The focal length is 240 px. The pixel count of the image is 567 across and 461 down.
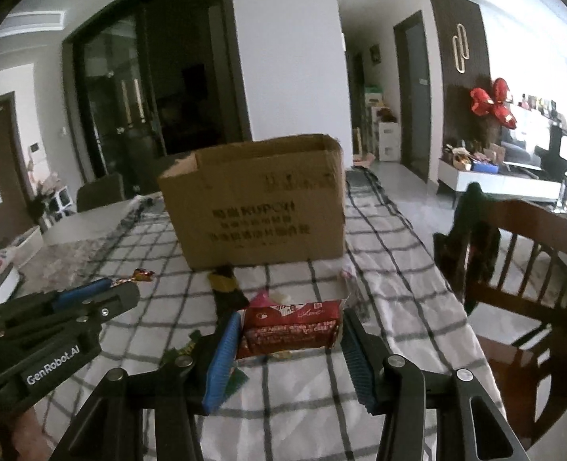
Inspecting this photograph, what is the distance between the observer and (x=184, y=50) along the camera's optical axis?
4.102 feet

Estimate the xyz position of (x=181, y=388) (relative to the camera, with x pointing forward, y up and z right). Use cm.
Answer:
(5.9, -4.8, -3.2)

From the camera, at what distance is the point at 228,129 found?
60.43 inches

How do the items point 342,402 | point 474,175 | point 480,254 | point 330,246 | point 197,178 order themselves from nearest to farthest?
point 342,402, point 197,178, point 330,246, point 480,254, point 474,175

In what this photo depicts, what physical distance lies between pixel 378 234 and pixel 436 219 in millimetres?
1770

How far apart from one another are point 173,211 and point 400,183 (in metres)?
2.68

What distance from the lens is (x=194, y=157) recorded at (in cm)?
39.2

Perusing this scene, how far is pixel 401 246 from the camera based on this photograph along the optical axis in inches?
12.98

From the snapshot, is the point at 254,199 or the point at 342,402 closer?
the point at 342,402

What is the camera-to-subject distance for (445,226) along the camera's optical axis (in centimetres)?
164.1

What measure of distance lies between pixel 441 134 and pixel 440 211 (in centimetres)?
79.8

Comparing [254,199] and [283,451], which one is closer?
[283,451]

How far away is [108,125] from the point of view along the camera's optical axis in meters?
1.45

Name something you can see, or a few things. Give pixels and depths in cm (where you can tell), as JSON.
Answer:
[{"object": "red snack packet", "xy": [292, 328], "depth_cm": 10.7}, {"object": "open cardboard box", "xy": [254, 209], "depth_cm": 29.2}, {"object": "dark wooden chair", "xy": [531, 261]}]

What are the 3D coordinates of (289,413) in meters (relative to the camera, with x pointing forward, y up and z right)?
(0.158, -0.147, 0.004)

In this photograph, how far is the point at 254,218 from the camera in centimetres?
29.9

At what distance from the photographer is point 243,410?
16.3cm

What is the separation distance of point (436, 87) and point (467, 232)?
92.36 inches
